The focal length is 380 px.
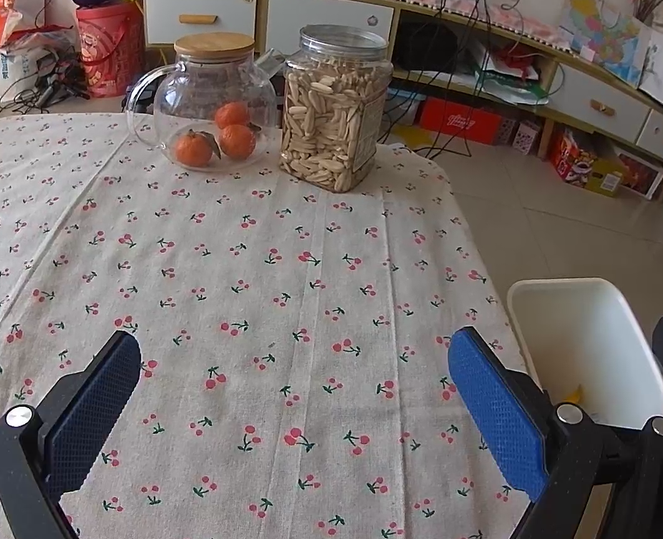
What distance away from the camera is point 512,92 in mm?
1010

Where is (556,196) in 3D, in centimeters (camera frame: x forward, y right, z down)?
(108.2, 73.8, -21.3)

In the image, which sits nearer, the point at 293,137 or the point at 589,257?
the point at 293,137

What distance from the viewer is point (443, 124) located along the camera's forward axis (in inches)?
46.81

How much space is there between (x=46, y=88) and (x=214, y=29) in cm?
75.7

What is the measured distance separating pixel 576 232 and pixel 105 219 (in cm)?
115.0

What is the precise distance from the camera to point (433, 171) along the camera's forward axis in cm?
45.0

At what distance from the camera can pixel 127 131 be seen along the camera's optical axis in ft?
1.312

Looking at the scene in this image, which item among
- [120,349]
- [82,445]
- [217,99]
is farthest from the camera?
[217,99]

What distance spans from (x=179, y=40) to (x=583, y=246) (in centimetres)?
108.5

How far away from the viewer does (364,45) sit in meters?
0.301

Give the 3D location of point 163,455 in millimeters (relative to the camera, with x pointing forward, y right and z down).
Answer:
(193, -95, 113)

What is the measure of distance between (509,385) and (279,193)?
319mm

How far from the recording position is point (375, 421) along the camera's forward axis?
0.762ft

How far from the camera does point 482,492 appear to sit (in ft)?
0.675

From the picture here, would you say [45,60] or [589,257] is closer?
[589,257]

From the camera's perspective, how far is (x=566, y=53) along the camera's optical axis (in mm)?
917

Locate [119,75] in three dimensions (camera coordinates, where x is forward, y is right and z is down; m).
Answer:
(1.080, -0.743, -0.676)

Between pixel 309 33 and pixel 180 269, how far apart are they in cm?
23.8

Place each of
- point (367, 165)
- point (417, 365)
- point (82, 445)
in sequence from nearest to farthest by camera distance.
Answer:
point (82, 445) → point (417, 365) → point (367, 165)

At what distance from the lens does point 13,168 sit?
329 millimetres

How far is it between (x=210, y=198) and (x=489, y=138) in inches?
45.39

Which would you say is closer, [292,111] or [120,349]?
[120,349]
